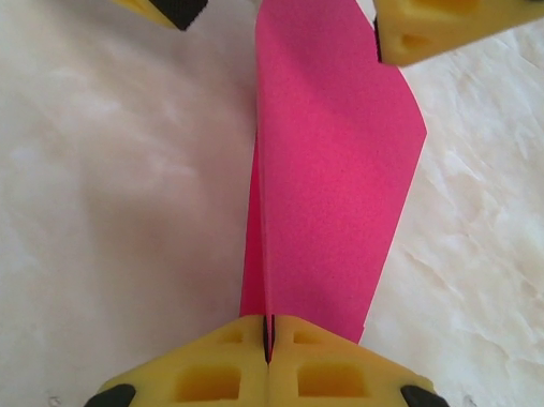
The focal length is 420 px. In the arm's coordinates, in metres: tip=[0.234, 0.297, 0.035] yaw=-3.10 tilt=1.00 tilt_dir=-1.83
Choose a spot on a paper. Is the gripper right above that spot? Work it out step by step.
Paper: at (342, 132)
Where the gripper would land: (225, 351)
Error right in the picture ~ 0.044 m
Error up in the picture ~ 0.082 m
Picture right, in the arm's axes = (cos(yaw), sin(yaw)) = (cos(-3.10), sin(-3.10)) = (-0.999, -0.042)
Picture up, in the arm's axes = (-sin(yaw), cos(yaw)) = (0.042, -0.999)
Move = error right * picture right + error up * picture up = 0.044 * (-0.999, -0.042) + 0.082 * (0.042, -0.999) = (-0.041, -0.084) m
Target = tip + move = (0.234, 0.297) + (-0.041, -0.084) = (0.193, 0.213) m
Length of the move = sqrt((-0.041)**2 + (-0.084)**2) = 0.093 m
Lined up (within 0.02 m)? 0.093 >= 0.02, so no
